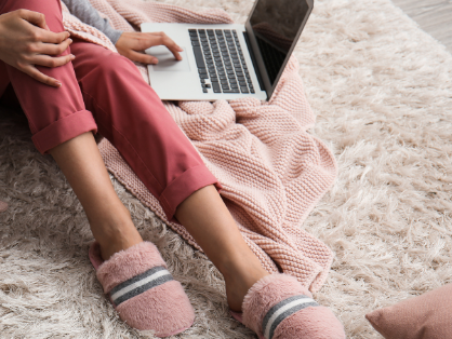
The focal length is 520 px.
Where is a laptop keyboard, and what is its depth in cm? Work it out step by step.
Location: (221, 60)
Opposite edges: (201, 29), (239, 92)
Size in pixels = sqrt((239 - 201)^2 + (92 - 29)^2) = 74 px
Physical size ≈ 20.3 cm
Depth = focal length * physical size / size in pixels = 520 * 20.3 / 74 = 142.6 cm
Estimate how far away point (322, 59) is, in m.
1.696
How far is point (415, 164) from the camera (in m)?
1.392
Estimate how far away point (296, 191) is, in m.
1.255
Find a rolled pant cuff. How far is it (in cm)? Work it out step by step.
Location: (64, 131)
Opposite edges: (34, 145), (93, 118)
Size in pixels = sqrt((93 - 34)^2 + (145 - 118)^2) = 65 px
Physical size ≈ 12.8 cm
Depth = focal length * physical size / size in pixels = 520 * 12.8 / 65 = 102.4 cm
